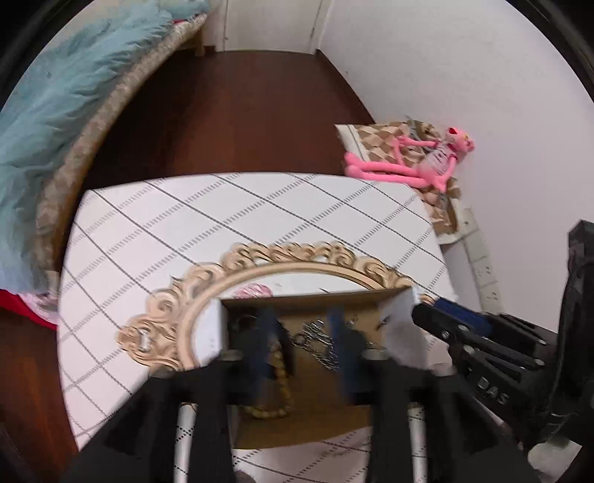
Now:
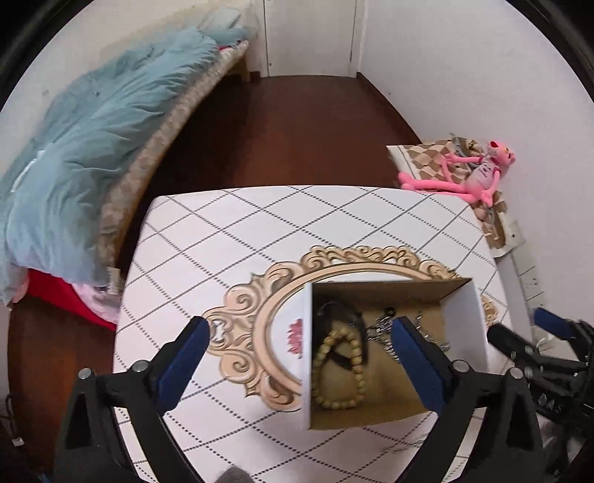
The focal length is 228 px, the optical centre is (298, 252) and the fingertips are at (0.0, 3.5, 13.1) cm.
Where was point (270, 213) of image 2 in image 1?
[193, 208]
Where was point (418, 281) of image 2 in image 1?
[348, 289]
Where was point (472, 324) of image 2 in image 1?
[409, 331]
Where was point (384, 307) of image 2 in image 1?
[313, 312]
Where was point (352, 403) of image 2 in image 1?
[282, 412]
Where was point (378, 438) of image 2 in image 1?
[314, 444]
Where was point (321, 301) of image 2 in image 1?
[237, 313]
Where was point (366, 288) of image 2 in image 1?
[284, 299]
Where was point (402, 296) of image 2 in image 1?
[332, 302]
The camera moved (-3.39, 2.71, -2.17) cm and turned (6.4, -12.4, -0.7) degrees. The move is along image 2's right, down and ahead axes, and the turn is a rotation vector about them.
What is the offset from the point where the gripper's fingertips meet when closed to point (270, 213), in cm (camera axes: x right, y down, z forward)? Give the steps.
Same point in image 1: (193, 208)
Lens distortion: too large to triangulate
Depth ≈ 31.0 cm
Right of the camera = (x − centre x) × depth / focal length = (270 − 298) × 31.0 / 228 = -3.8 cm
Down from the camera = (y − centre y) × depth / focal length = (213 − 252) × 31.0 / 228 = -5.3 cm
From the fingertips = (right, down, depth) − fingertips = (-3.8, -5.3, 31.0) − (0.0, 3.5, 13.1) = (-3.8, -8.8, 17.9) cm
Between the fingers? no
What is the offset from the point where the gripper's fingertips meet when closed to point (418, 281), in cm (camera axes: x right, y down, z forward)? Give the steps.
Same point in image 1: (348, 289)
Lens distortion: noticeable, but triangulation still works here
Without the rotation = (348, 289) rotated by (-6.4, 12.4, 0.7) degrees = (405, 321)
Disparity in y = 321 − 281 = 40 px
Pixels from centre = 321 − 252 = 69 px
Depth = (focal length × move down − pixels from centre × move ahead) / disparity = (228 × 2.71 − 69 × (-2.17)) / 40 = (617.88 − (-149.73)) / 40 = 767.61 / 40 = 19.2 cm
Right of the camera ≈ 11.3 cm
Down from the camera ≈ 2.7 cm
From the fingertips = (right, down, depth) − fingertips = (11.3, 2.7, 19.2) − (0.0, 3.5, 13.1) = (11.3, -0.8, 6.1) cm
Between the fingers? no
